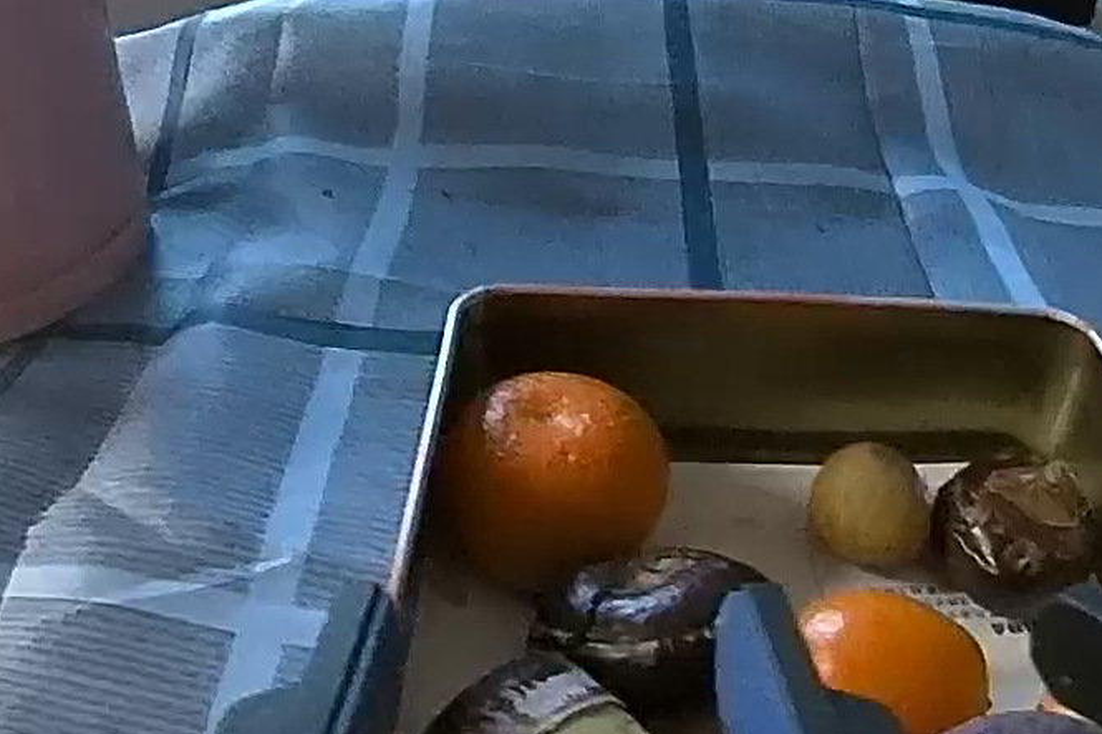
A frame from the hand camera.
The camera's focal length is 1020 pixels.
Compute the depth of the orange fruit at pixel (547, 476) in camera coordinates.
The estimated depth of the orange fruit at pixel (547, 476) from the camera is 7.5 in.
